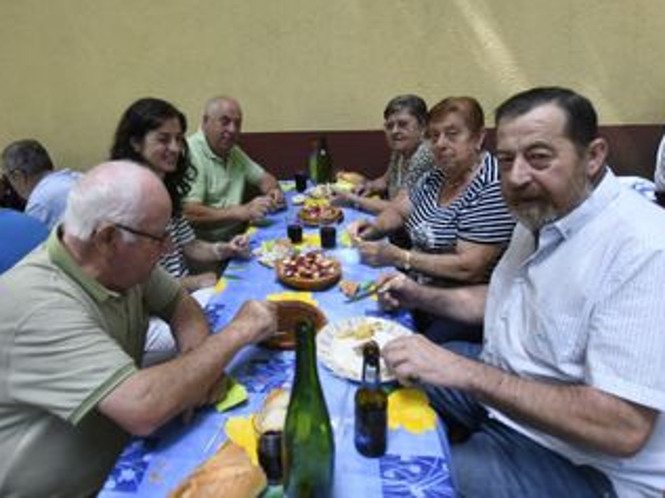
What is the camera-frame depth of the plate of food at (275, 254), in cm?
234.2
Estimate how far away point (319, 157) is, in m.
3.672
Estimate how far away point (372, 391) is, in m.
1.123
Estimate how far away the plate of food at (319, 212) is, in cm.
283.0
